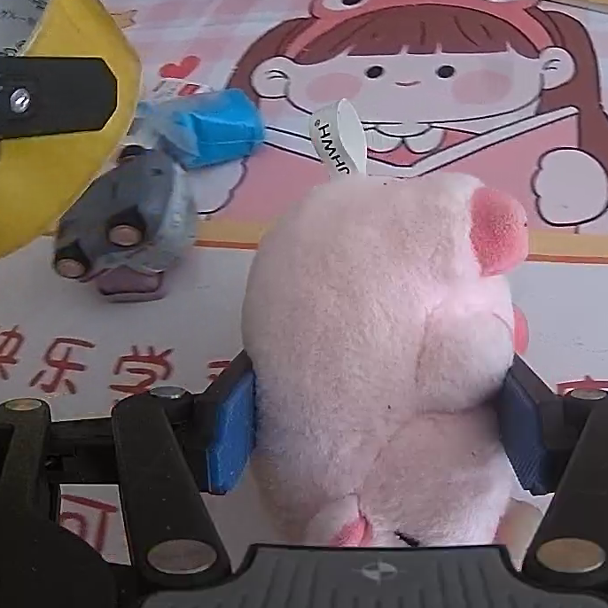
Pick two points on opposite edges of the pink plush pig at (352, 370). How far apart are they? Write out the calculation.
Physical size ~ 4.9 cm
Opposite edges: (256, 375), (512, 364)
Size in the image = sqrt((512 - 256)**2 + (375 - 364)**2) = 256 px
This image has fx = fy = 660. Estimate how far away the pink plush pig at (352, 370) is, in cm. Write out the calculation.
Distance = focal length * physical size / size in the image = 660 * 4.9 / 256 = 12.6 cm
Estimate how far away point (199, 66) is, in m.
0.37
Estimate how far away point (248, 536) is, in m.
0.18
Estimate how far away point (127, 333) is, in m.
0.25
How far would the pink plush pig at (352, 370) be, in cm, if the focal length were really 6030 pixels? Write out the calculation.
Distance = focal length * physical size / size in the image = 6030 * 4.9 / 256 = 115.4 cm
